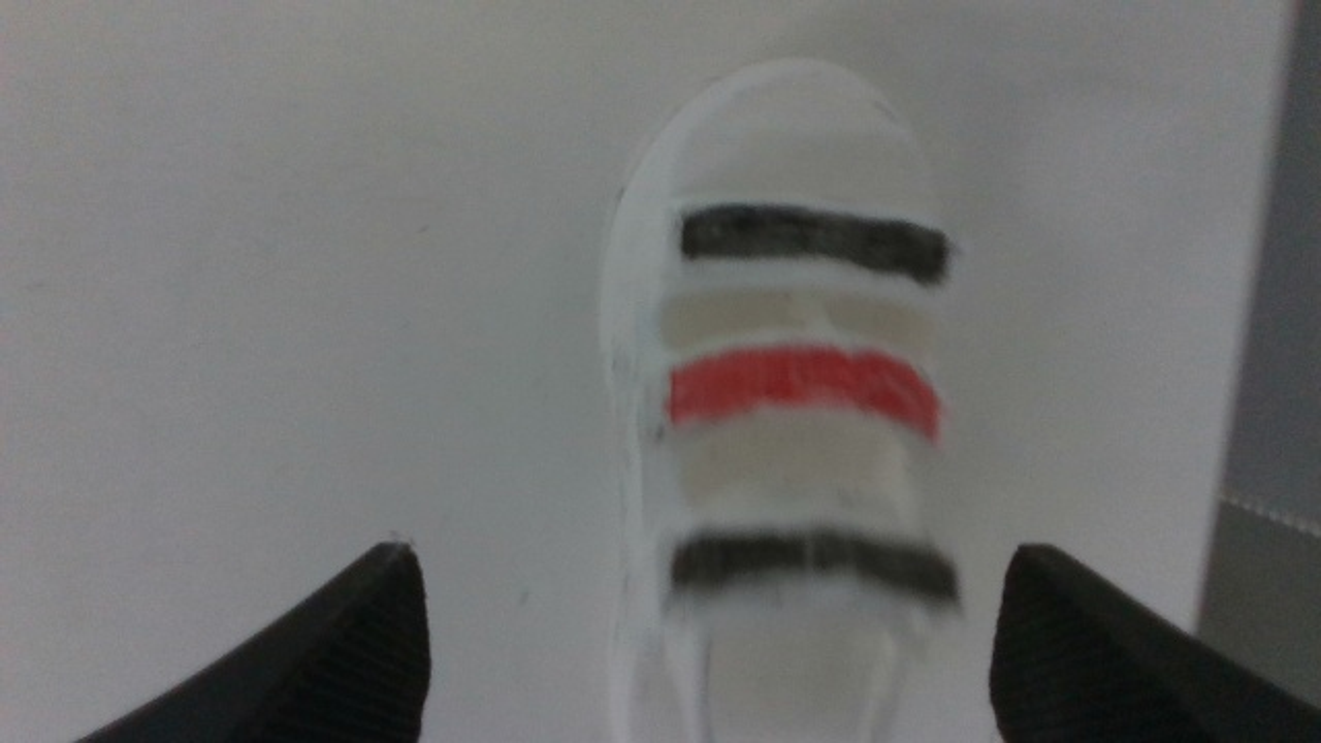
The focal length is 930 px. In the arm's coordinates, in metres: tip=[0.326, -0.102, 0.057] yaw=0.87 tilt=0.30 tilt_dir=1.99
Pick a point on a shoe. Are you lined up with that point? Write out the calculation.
Shoe: at (806, 389)
Spot straight below the gripper: (681, 584)
Error right in the image ≈ 0.018 m
Error up in the image ≈ 0.028 m
Image right, in the arm's axes = (cos(yaw), sin(yaw)) = (cos(0.87), sin(0.87)) = (0.645, 0.764)
Image up, in the arm's axes = (-sin(yaw), cos(yaw)) = (-0.764, 0.645)
Move = error right · image right + error up · image up = 0.018 · (0.645, 0.764) + 0.028 · (-0.764, 0.645) = (-0.010, 0.032) m
Target = tip + move = (0.326, -0.102) + (-0.010, 0.032) = (0.316, -0.070) m
Distance to move = √((-0.010)² + 0.032²) = 0.034 m
Lined up (within 0.02 m)? 0.034 ≥ 0.02, so no
